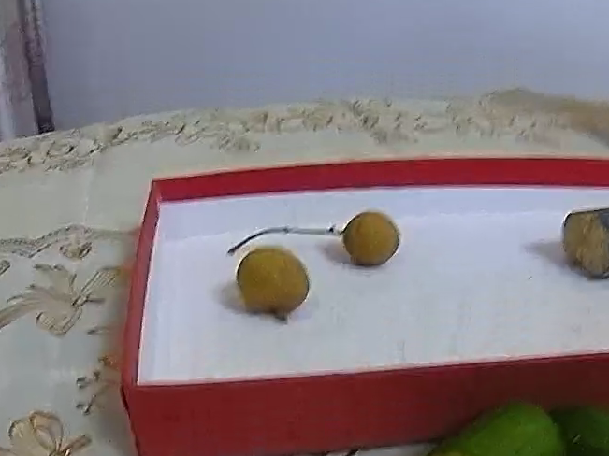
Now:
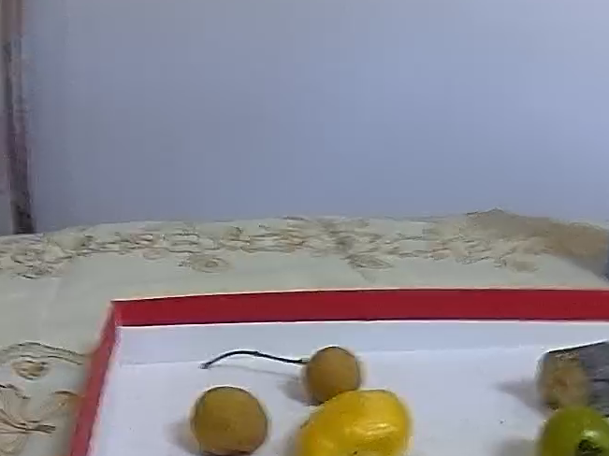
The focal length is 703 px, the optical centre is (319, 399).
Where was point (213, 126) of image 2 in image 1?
[230, 20]
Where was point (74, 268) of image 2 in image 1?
[107, 158]
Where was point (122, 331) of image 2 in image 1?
[162, 207]
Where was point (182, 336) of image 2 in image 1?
[222, 208]
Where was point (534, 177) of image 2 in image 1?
[553, 59]
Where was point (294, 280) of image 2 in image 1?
[323, 156]
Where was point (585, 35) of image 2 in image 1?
out of view
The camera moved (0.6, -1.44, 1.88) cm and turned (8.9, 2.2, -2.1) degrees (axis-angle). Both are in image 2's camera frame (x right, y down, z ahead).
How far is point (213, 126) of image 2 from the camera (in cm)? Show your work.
In image 1: (230, 20)
Lens distortion: too large to triangulate
Depth by eye ≈ 113.5 cm
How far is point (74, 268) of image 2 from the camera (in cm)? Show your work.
In image 1: (107, 158)
Lens distortion: too large to triangulate
Depth by eye ≈ 46.8 cm
